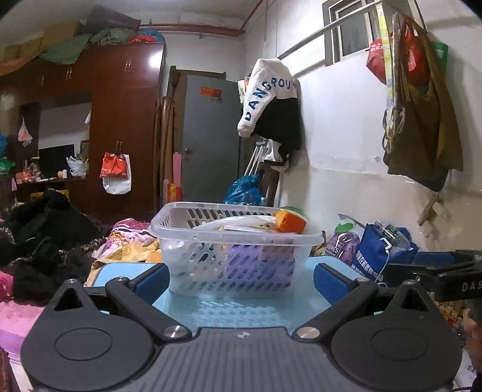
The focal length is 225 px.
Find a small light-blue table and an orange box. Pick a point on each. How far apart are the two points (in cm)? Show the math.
Small light-blue table: pixel (241, 311), depth ≈ 34.5 cm
Orange box: pixel (290, 223), depth ≈ 41.7 cm
Gap across the image ≈ 16.9 cm
Depth gap = 41.7 − 34.5 = 7.2 cm
Straight-line distance = √(gap across the image² + depth gap²) = √(16.9² + 7.2²) = 18.4 cm
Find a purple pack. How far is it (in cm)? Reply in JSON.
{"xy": [256, 255], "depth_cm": 35.2}
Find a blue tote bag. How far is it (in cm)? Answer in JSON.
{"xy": [379, 253], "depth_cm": 73.0}
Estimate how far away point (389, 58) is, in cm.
46.9
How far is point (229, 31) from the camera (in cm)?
243.9
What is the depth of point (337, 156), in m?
1.17
